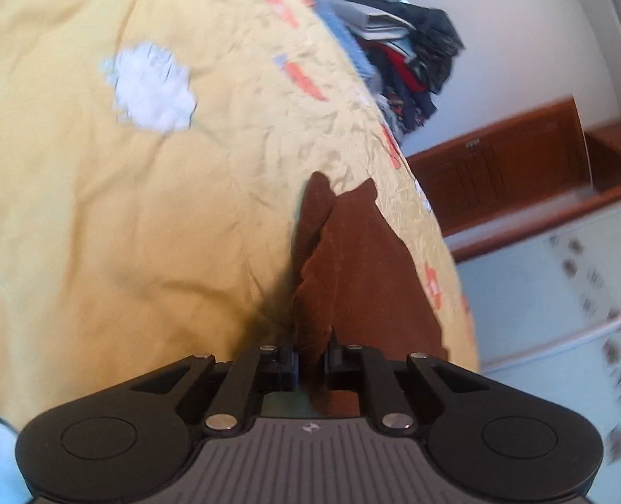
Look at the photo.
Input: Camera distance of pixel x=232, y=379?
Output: It's roughly 7.8 cm from the lens.
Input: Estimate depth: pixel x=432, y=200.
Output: Somewhere near 256.4 cm.
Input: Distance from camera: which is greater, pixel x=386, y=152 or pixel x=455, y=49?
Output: Pixel x=455, y=49 is the farther one.
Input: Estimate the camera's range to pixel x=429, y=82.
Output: About 162.6 cm.
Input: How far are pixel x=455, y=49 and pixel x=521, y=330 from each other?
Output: Around 191.7 cm, point to point.
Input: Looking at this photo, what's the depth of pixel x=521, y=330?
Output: Close to 102.4 cm.
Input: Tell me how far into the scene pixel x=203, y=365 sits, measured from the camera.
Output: 8.4 cm from the camera.
